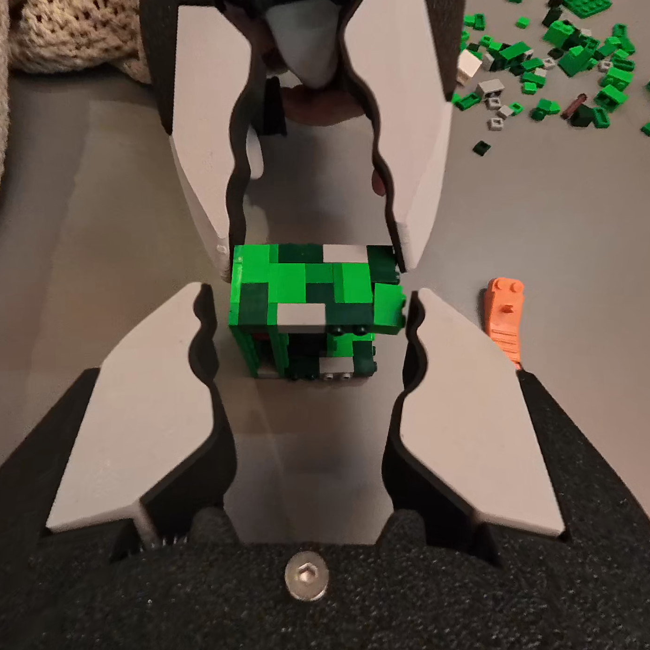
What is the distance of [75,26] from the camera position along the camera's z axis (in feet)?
0.716

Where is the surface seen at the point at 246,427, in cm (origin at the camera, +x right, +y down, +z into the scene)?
(-3.8, 4.7, 17.4)

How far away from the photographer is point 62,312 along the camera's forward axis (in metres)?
0.186

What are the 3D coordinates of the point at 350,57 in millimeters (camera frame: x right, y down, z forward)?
(7, -86, 119)

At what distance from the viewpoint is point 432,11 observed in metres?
0.115

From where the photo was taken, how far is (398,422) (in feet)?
0.253

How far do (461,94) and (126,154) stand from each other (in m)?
0.229

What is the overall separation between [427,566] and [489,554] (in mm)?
15

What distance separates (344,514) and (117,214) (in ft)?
0.652

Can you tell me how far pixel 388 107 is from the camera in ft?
0.396

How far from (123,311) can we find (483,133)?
0.816 ft

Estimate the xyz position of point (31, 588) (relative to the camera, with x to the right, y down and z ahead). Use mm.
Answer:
(-40, 36, 50)

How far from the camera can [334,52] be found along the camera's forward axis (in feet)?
0.487

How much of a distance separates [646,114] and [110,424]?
1.210 ft

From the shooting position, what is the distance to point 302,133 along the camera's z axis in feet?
0.794

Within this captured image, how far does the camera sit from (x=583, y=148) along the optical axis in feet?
0.829

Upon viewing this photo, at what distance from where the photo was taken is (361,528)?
16.3 cm
